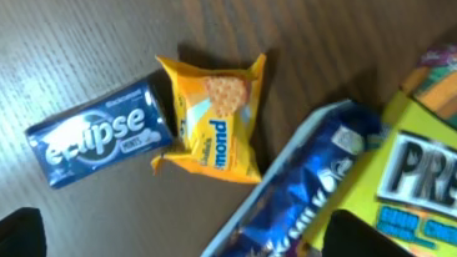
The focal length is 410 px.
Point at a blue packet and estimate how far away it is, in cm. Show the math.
Location: (342, 129)
Endpoints: (258, 185), (307, 224)
Apparent size = sqrt((307 - 258)**2 + (224 - 185)**2) = 63 px
True size ~ 3.4 cm
Depth = focal length * true size / apparent size = 410 * 3.4 / 63 = 22.1 cm
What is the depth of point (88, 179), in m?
0.252
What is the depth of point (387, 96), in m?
0.236
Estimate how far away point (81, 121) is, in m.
0.223
